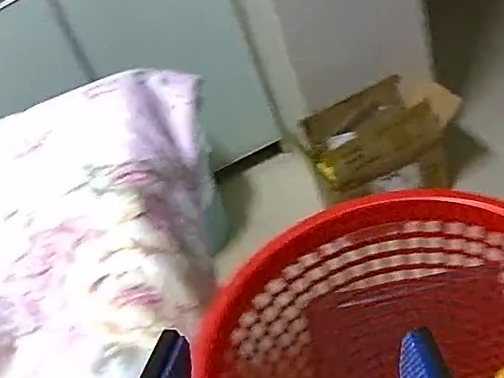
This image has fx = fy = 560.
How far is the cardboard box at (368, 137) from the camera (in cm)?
117.9
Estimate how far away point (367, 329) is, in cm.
35.7
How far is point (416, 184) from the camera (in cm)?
116.3
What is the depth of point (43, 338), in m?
0.278
